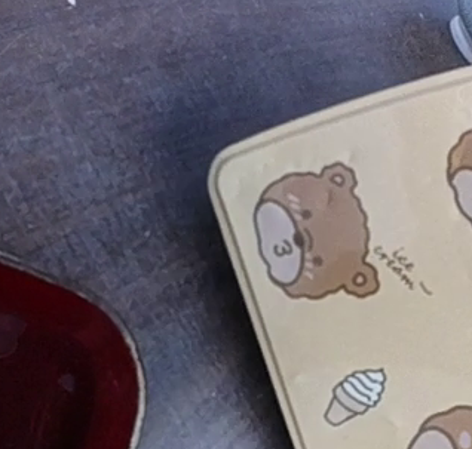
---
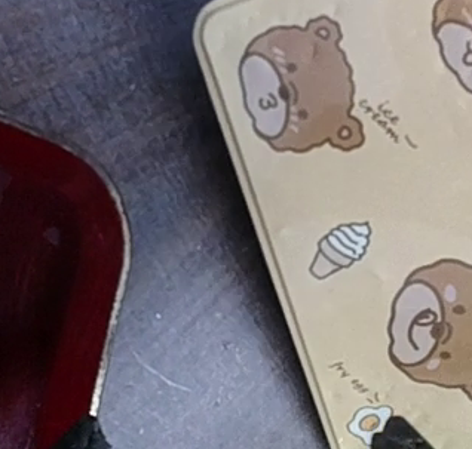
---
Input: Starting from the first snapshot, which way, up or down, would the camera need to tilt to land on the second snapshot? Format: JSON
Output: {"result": "down"}
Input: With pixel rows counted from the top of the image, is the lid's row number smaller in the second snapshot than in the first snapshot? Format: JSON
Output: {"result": "yes"}
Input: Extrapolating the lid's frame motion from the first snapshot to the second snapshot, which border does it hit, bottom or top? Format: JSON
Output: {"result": "top"}
